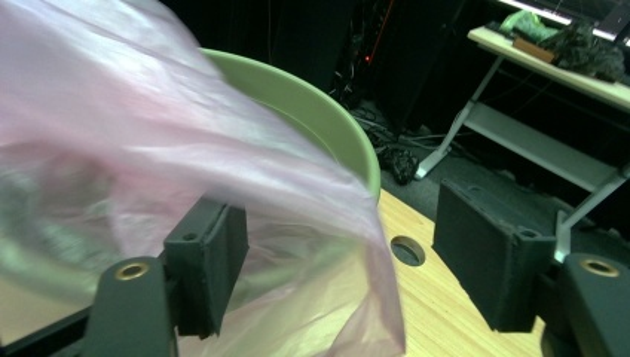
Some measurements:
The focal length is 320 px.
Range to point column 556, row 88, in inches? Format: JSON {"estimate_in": 63.6}
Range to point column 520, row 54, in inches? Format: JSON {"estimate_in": 48.4}
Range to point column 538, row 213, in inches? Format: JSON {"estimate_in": 69.8}
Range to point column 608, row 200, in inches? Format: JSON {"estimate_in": 65.8}
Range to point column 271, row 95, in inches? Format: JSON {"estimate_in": 10.6}
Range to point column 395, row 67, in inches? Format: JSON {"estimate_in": 70.9}
